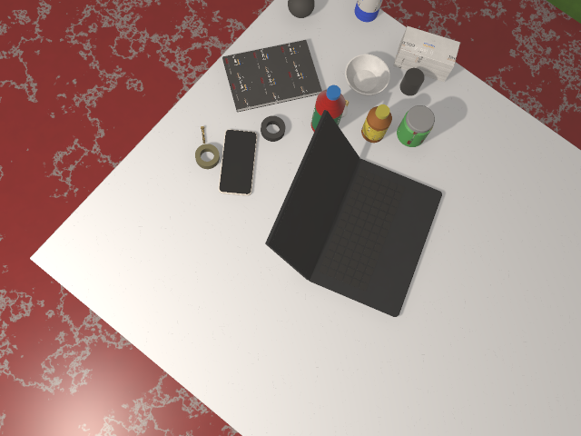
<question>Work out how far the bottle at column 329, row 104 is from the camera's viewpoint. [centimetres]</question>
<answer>134 centimetres</answer>
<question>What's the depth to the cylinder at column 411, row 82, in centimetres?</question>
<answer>147 centimetres</answer>
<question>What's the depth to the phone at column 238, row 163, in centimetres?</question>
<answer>143 centimetres</answer>
